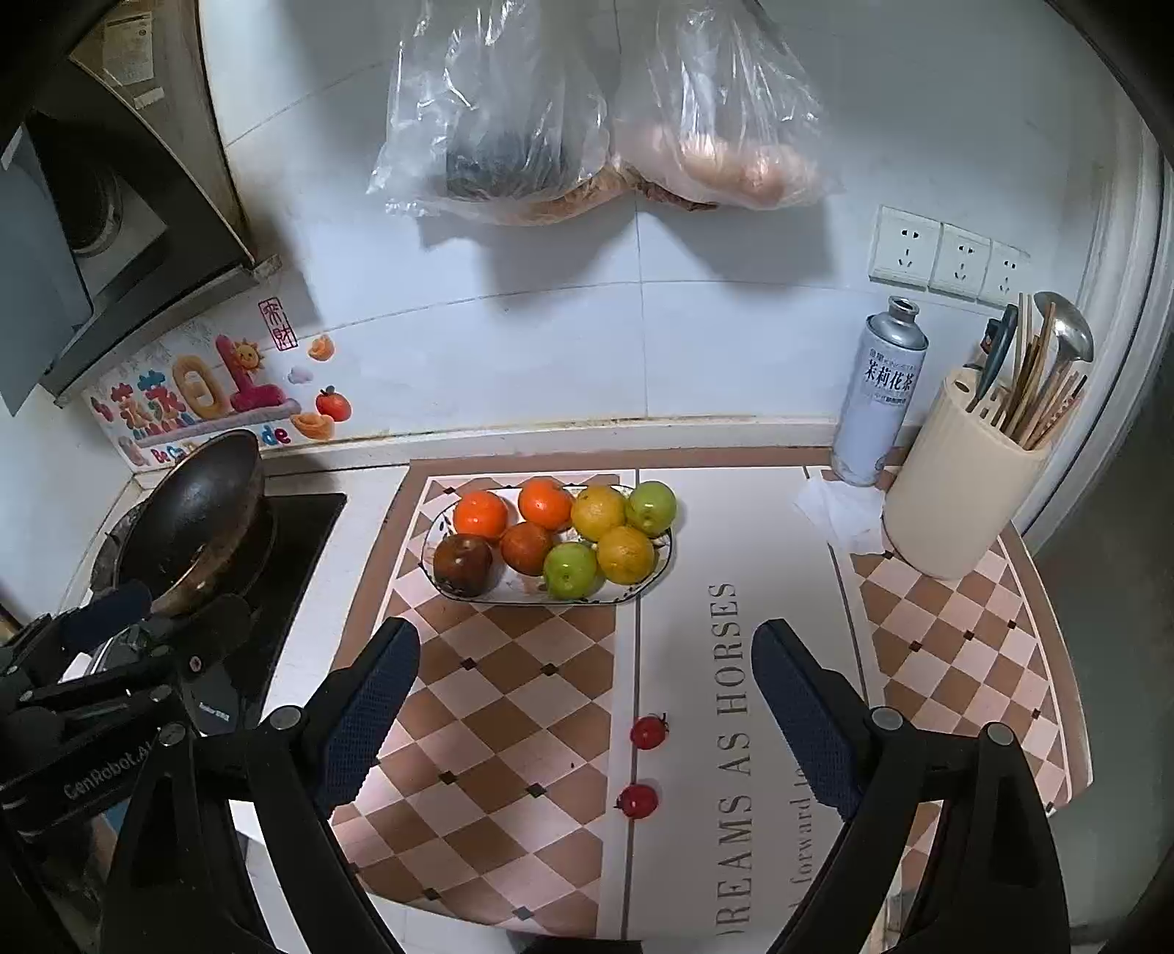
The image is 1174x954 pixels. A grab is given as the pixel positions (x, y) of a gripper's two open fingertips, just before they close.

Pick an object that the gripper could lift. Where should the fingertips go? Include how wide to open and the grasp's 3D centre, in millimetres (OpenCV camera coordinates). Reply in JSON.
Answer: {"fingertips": [[619, 733], [679, 737]], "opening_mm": 53, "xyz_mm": [57, 207, 357]}

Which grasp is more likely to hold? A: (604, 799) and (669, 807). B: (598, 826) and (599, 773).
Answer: A

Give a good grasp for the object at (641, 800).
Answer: [[602, 804], [669, 799]]

